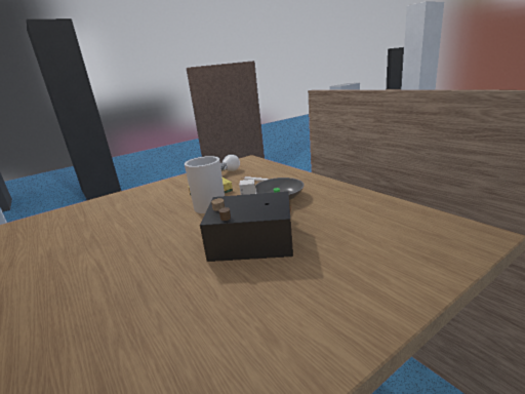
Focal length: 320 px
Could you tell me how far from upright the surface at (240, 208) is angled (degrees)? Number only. 90
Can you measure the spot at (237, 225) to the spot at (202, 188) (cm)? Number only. 20.7
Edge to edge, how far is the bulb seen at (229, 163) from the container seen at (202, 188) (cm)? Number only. 16.3
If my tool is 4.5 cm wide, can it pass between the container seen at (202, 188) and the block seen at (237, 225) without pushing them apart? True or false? true
